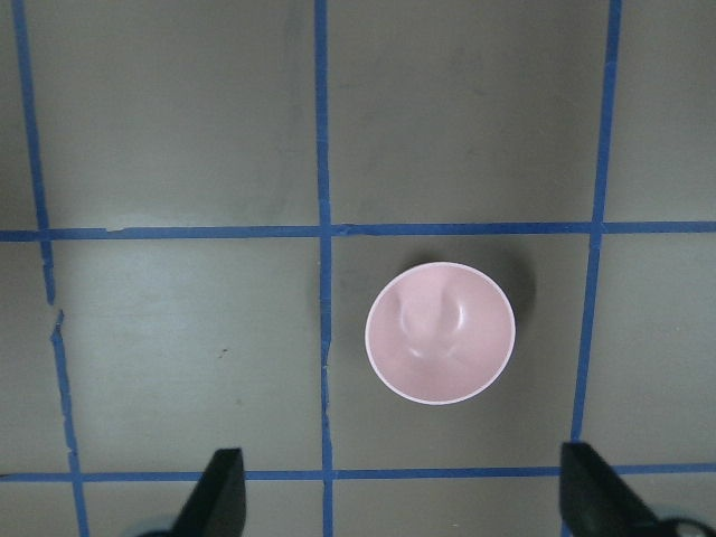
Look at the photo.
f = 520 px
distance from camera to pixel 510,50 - 420 millimeters
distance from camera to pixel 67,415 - 486 millimeters
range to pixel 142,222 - 448 millimeters
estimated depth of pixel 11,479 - 500 millimeters
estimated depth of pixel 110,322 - 467 millimeters
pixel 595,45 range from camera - 420 millimeters
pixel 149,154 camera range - 436 millimeters
